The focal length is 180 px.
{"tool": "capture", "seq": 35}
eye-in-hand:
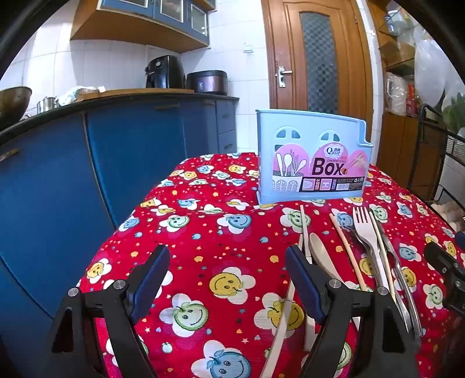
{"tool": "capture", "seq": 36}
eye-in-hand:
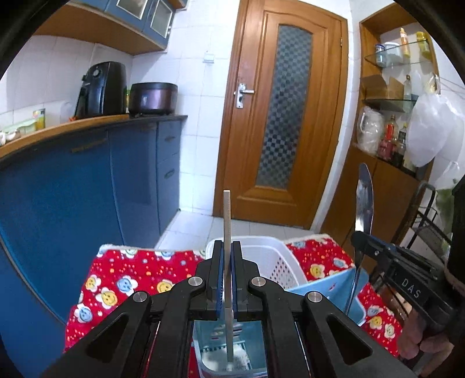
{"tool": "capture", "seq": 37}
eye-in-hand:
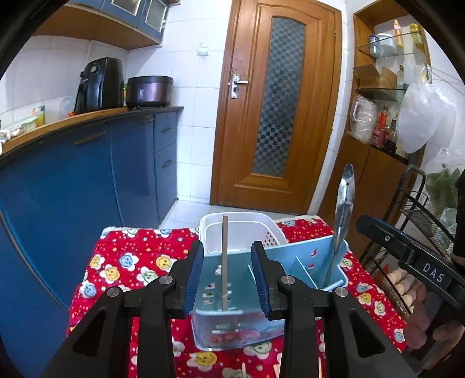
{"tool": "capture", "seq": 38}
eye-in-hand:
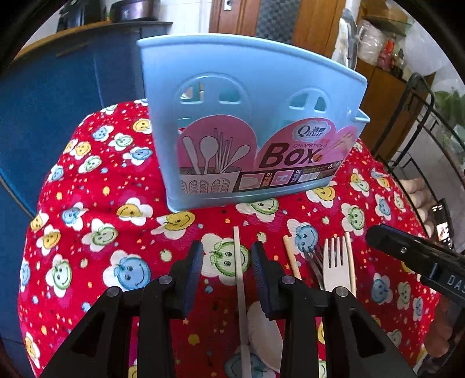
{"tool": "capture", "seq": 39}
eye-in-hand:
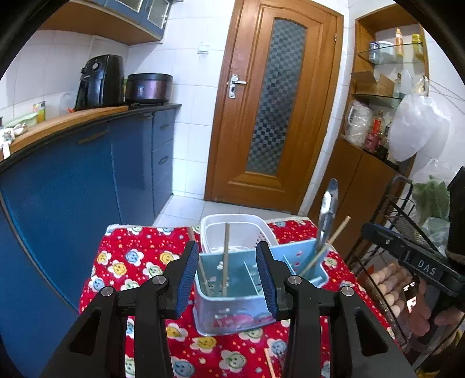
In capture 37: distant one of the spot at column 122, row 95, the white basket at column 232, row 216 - the spot at column 122, row 95
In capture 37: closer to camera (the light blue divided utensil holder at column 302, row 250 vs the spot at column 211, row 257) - the spot at column 211, row 257
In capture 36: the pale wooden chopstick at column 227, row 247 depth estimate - 10.7 centimeters
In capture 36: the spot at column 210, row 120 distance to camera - 118.1 centimeters
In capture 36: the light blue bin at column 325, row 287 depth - 16.2 centimeters
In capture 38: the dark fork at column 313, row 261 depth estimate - 13.5 centimeters
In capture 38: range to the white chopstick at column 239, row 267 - 12.2 centimeters
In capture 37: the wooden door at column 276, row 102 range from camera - 110.3 centimeters
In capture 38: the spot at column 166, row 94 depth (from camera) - 7.5 centimeters
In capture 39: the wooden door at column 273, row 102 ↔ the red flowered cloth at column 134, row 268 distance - 128.0 centimeters
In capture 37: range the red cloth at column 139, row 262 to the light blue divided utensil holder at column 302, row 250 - 27.4 centimeters
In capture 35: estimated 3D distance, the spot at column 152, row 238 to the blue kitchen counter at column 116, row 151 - 41.5 centimeters
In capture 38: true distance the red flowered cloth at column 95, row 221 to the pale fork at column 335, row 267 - 21.8 centimeters
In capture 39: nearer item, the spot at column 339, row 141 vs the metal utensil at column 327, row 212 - the metal utensil at column 327, row 212
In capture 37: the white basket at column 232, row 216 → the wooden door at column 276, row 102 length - 110.8 centimeters
